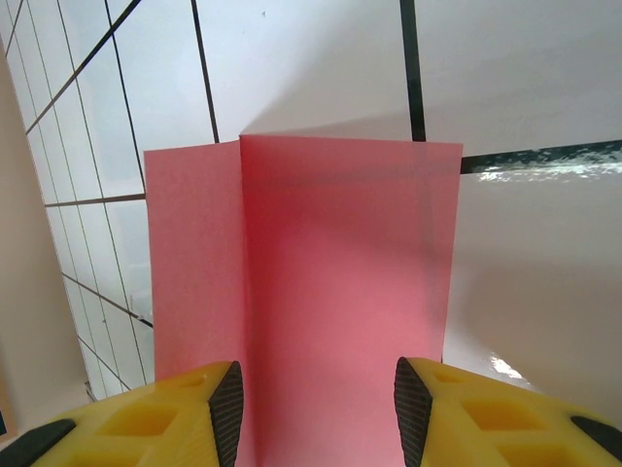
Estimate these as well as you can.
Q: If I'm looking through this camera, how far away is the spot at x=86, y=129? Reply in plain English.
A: The spot at x=86, y=129 sits 12.4 inches from the camera.
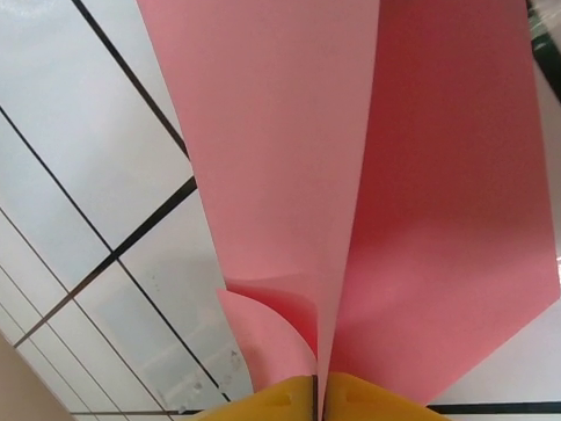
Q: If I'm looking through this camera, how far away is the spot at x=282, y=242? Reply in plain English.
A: The spot at x=282, y=242 sits 5.4 inches from the camera.
